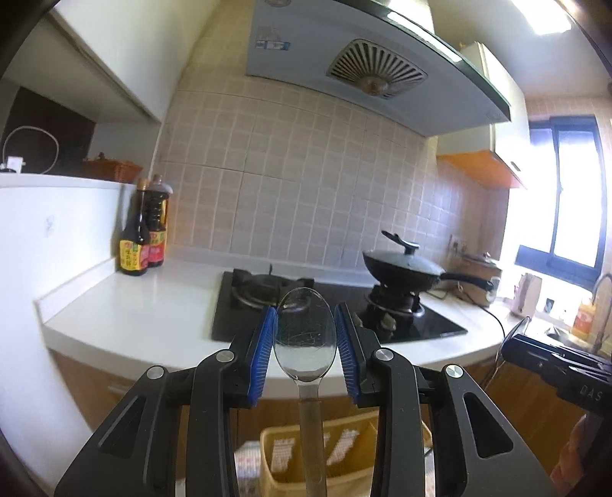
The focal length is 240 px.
Guess how far the spot at pixel (452, 374) is from the lens. Report lengths in m. Digits only.
0.06

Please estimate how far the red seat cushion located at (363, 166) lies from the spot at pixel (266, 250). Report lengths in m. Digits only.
No red seat cushion in view.

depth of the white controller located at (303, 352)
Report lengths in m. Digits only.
Not visible.

how far away is the spot at pixel (387, 270) from the camera in this shot
Report lengths in m. Digits only.
0.67

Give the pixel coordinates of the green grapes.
Not visible.

Range to the sauce bottles located at (144, 237) in m? Digits only.
0.54

how far away is the stove located at (347, 294) from the camera in this shot
Report lengths in m. Digits only.
0.79

